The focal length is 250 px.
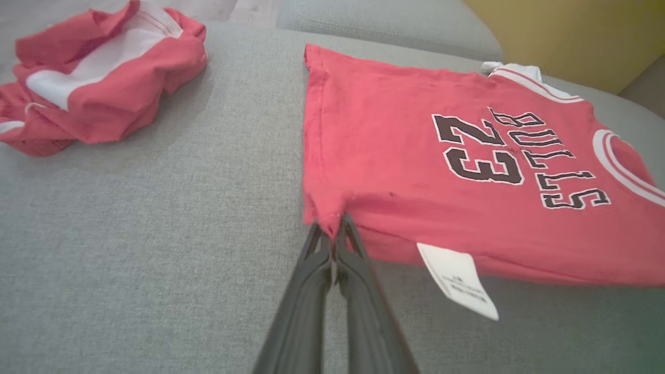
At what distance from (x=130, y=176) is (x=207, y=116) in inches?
3.38

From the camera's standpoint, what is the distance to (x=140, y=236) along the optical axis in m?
0.17

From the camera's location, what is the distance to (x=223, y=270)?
0.17 meters

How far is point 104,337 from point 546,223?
0.34 m

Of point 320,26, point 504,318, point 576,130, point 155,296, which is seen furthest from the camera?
point 320,26

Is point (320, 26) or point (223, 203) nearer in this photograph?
point (223, 203)

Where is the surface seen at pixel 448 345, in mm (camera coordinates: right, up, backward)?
(82, -104, -176)

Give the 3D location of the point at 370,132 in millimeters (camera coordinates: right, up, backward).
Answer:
(37, 66, -252)

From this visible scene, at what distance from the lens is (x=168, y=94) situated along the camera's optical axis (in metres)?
0.25

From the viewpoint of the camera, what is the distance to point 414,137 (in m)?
0.26

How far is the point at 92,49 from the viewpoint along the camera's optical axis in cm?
19.5

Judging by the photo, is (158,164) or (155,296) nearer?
(155,296)

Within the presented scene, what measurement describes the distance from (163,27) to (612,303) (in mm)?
481

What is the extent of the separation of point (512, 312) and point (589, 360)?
78mm

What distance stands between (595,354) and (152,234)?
355mm

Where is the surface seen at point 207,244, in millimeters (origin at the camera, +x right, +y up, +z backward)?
(-88, -33, -178)

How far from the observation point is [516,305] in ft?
0.64

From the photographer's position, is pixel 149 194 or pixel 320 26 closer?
pixel 149 194

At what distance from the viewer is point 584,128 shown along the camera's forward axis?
0.32m

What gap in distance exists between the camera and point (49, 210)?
17.3cm

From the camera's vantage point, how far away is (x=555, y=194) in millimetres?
240

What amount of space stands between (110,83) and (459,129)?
320 millimetres

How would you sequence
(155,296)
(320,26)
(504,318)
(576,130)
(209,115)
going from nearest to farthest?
1. (155,296)
2. (504,318)
3. (209,115)
4. (576,130)
5. (320,26)
